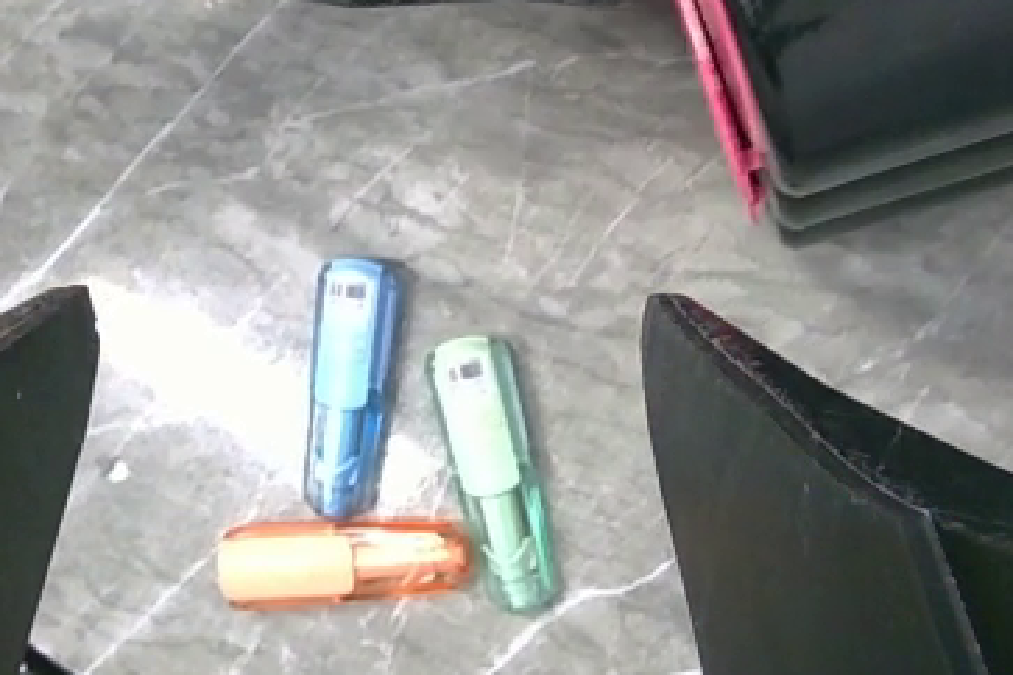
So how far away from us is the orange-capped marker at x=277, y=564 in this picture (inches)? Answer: I'd estimate 14.1 inches.
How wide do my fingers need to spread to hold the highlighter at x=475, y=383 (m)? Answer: My estimate is 0.024 metres.
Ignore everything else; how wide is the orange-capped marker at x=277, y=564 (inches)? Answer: I'd put it at 0.9 inches.
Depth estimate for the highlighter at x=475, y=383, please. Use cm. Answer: The camera is 34.6 centimetres from the highlighter at x=475, y=383.
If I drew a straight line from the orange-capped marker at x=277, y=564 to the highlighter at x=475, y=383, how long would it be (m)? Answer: I'd say 0.090 metres.
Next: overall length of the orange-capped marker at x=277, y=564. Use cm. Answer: Around 8.6 centimetres, longest side.
